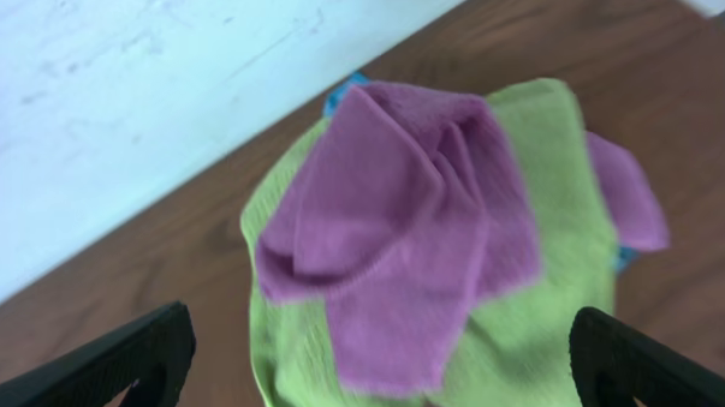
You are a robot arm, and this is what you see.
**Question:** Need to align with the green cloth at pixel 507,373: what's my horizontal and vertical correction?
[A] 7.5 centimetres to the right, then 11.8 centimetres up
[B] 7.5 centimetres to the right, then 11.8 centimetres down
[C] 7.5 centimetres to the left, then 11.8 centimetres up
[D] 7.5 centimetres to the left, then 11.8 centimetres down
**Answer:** [B]

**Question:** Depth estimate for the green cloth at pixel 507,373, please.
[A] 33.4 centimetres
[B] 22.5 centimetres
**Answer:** [B]

